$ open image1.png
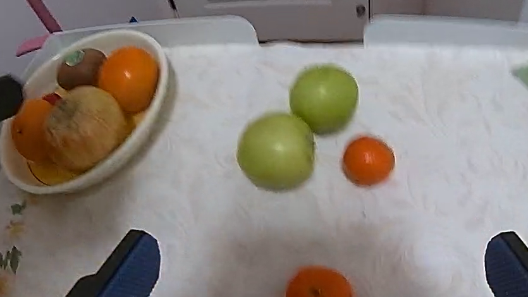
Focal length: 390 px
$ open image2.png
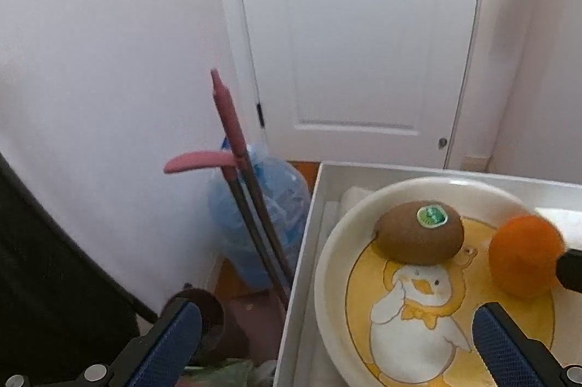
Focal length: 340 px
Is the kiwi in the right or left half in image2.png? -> Right.
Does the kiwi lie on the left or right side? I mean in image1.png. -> Left.
